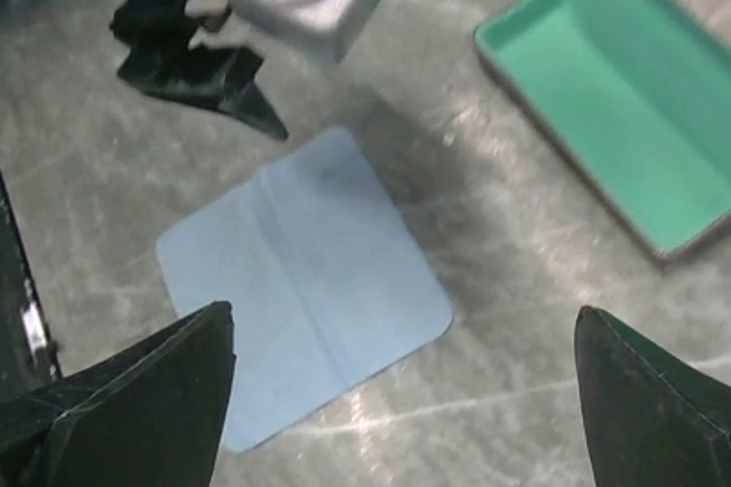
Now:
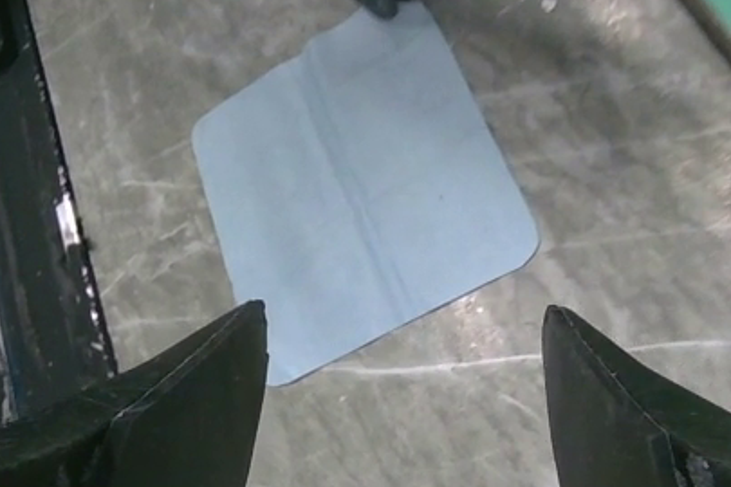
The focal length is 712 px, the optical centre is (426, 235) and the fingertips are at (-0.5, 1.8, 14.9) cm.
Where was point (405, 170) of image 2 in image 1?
[344, 267]
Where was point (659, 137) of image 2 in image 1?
[536, 234]
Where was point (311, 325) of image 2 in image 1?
[270, 397]
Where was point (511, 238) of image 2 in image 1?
[432, 314]
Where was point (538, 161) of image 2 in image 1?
[449, 255]
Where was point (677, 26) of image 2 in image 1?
[542, 154]
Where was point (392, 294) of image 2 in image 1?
[338, 366]
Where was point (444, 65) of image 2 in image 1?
[371, 186]
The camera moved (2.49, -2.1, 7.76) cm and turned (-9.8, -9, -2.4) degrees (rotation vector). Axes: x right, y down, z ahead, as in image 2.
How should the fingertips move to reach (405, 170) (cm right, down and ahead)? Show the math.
Match in image 1: (344, 267)
Lens distortion: small
With the camera's turn undone = (344, 267) rotated by (9.8, 9, 2.4) degrees = (458, 144)
Parallax in x = 458 − 405 = 53 px
Pixels from centre = 458 − 426 = 32 px
Depth = (focal length × move right − pixels from centre × move ahead) / parallax = (712 × 2.49 − 32 × 7.76) / 53 = (1772.88 − 248.32) / 53 = 1524.56 / 53 = 28.8 cm
Right of the camera = (x − centre x) × depth / focal length = (405 − 426) × 28.8 / 712 = -0.8 cm
Down from the camera = (y − centre y) × depth / focal length = (170 − 235) × 28.8 / 712 = -2.6 cm
Offset = (right, down, depth) − fingertips = (-0.8, -2.6, 28.8) − (-0.5, 1.8, 14.9) = (-0.3, -4.4, 13.9) cm
Would the fingertips close on that exact spot? no
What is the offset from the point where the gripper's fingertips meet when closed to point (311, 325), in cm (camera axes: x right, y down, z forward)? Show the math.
Match in image 1: (270, 397)
Lens distortion: small
With the camera's turn undone = (270, 397) rotated by (9.8, 9, 2.4) degrees = (383, 266)
Parallax in x = 383 − 311 = 72 px
Pixels from centre = 383 − 426 = -43 px
Depth = (focal length × move right − pixels from centre × move ahead) / parallax = (712 × 2.49 − (-43) × 7.76) / 72 = (1772.88 − (-333.68)) / 72 = 2106.56 / 72 = 29.3 cm
Right of the camera = (x − centre x) × depth / focal length = (311 − 426) × 29.3 / 712 = -4.7 cm
Down from the camera = (y − centre y) × depth / focal length = (325 − 235) × 29.3 / 712 = 3.7 cm
Offset = (right, down, depth) − fingertips = (-4.7, 3.7, 29.3) − (-0.5, 1.8, 14.9) = (-4.2, 1.9, 14.4) cm
Would the fingertips close on that exact spot? no
